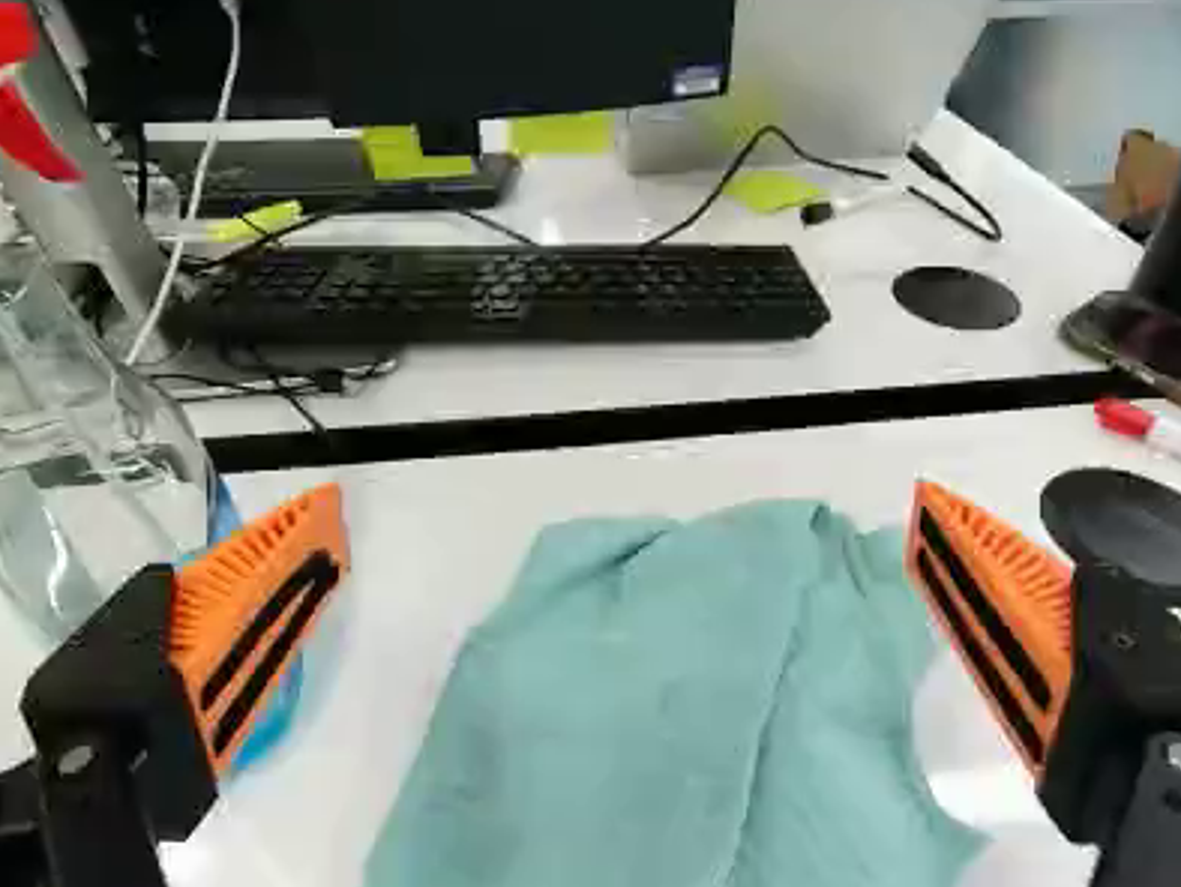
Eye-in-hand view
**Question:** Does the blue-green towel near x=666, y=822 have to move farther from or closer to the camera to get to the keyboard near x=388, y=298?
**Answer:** farther

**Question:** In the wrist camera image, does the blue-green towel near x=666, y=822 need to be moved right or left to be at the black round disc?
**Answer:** right

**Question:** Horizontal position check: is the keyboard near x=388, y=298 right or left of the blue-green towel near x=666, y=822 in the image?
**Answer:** left

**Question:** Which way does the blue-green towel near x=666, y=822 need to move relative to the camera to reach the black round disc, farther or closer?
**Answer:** farther

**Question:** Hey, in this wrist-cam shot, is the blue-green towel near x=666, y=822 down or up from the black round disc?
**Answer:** down

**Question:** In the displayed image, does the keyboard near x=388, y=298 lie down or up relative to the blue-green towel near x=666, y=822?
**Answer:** up

